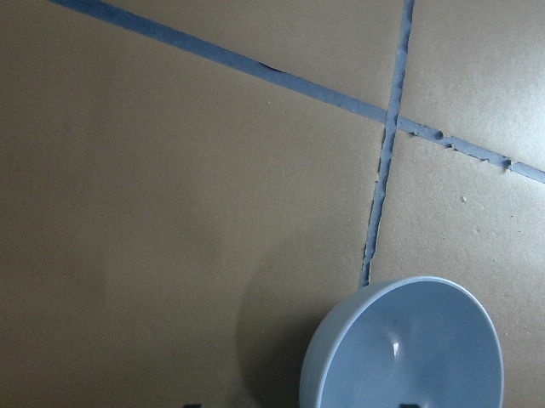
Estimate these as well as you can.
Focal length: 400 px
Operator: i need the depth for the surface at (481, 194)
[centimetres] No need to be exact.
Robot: Approximately 32 centimeters.
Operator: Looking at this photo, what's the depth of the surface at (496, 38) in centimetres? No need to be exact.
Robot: Approximately 33 centimeters.
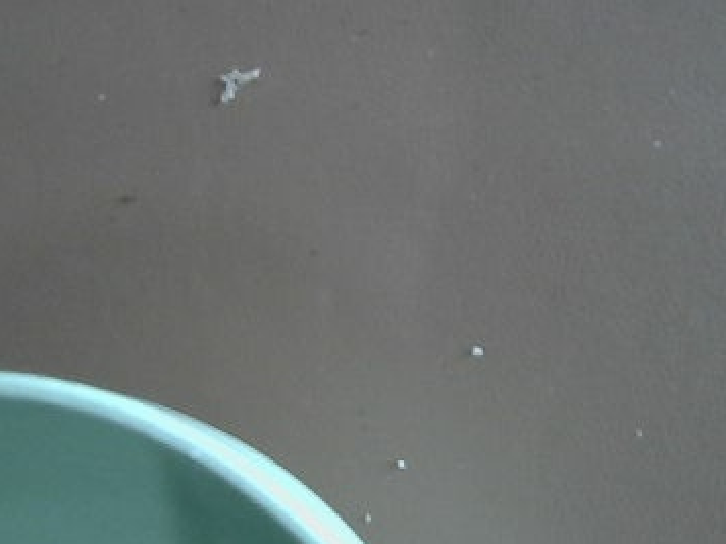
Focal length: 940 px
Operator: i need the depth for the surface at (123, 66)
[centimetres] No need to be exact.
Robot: Approximately 18 centimeters.
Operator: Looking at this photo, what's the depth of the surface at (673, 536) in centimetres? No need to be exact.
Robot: Approximately 16 centimeters.
